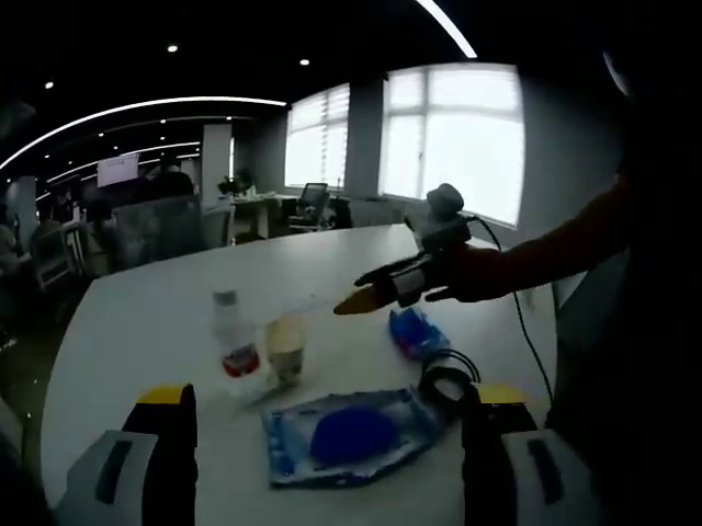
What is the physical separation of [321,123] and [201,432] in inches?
152.99

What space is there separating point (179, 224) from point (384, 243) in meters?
0.927

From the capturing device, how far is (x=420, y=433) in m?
0.234

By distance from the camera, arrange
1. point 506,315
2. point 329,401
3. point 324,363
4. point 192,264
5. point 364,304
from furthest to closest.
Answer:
point 192,264 > point 506,315 > point 324,363 > point 329,401 > point 364,304

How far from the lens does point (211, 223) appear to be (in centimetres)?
96.6

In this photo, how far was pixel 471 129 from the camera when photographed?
1.579 meters

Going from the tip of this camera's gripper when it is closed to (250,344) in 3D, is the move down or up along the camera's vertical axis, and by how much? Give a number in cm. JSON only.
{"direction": "down", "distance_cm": 2.9}

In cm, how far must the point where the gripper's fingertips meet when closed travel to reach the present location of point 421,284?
15.0

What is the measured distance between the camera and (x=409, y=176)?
234.5 centimetres

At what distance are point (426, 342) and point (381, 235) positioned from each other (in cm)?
71.6

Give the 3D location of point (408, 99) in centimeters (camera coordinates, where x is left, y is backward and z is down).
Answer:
(-76.8, -195.1, -198.3)

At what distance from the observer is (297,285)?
0.589 m

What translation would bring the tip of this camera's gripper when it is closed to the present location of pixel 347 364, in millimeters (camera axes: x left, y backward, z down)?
(-14, -231, 91)

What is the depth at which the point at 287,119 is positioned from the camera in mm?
3624

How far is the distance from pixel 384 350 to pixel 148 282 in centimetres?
75.0

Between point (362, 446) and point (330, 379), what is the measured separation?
4.81 inches

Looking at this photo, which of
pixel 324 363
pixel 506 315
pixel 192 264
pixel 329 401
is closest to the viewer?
pixel 329 401

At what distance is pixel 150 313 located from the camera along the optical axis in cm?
43.6

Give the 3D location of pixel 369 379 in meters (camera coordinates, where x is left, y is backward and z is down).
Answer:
(-0.044, -0.327, 0.157)

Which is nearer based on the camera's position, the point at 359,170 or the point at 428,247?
the point at 428,247

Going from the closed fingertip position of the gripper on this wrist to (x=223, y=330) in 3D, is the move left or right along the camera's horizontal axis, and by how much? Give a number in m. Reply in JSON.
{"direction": "left", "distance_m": 0.131}

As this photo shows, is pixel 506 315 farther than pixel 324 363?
Yes

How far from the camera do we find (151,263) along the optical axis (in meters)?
0.724

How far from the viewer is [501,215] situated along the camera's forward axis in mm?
1632

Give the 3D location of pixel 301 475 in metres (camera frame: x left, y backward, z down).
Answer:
(0.043, -0.186, 0.222)

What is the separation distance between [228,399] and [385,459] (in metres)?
0.228

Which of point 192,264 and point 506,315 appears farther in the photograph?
point 192,264
